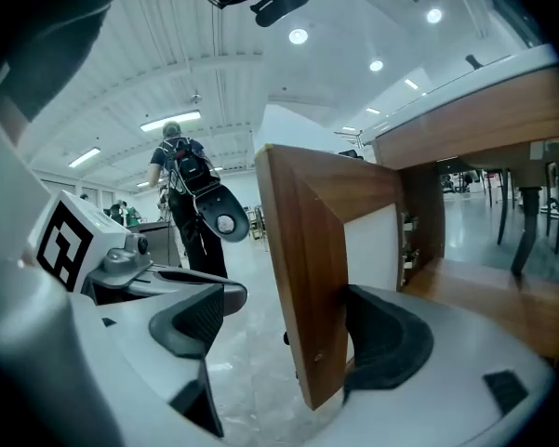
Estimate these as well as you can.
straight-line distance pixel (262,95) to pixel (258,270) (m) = 2.77
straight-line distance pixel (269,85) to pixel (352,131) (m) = 4.83
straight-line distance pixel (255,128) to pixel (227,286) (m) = 3.55
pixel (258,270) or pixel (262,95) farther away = pixel (262,95)
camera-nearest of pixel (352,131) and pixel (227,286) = pixel (227,286)
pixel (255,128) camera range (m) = 2.83
